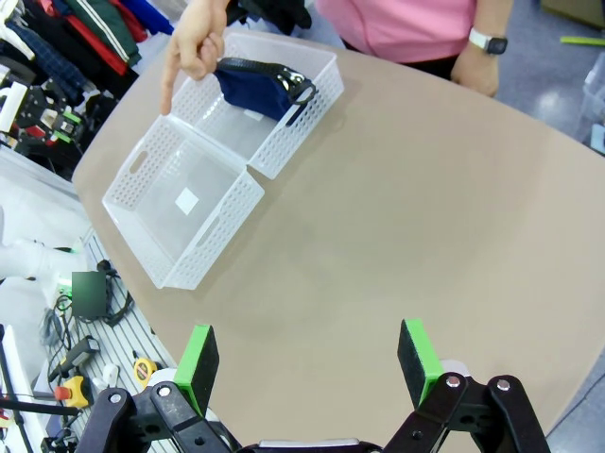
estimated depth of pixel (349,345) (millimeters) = 395
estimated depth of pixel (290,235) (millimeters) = 479
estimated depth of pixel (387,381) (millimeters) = 361
